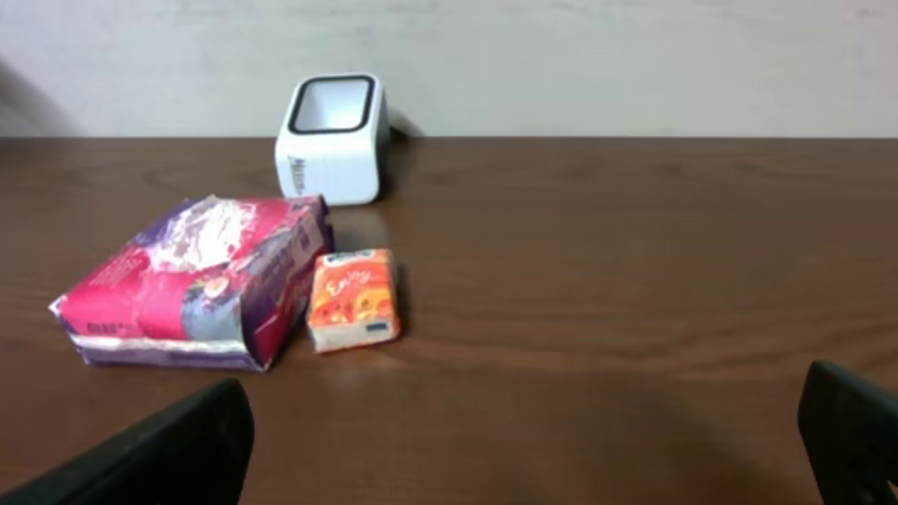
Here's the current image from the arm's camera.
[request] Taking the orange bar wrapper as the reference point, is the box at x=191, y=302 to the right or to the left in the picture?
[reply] left
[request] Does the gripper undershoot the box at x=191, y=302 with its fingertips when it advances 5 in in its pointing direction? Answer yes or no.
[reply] yes
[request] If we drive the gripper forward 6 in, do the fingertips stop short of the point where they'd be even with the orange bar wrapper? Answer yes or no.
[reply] yes
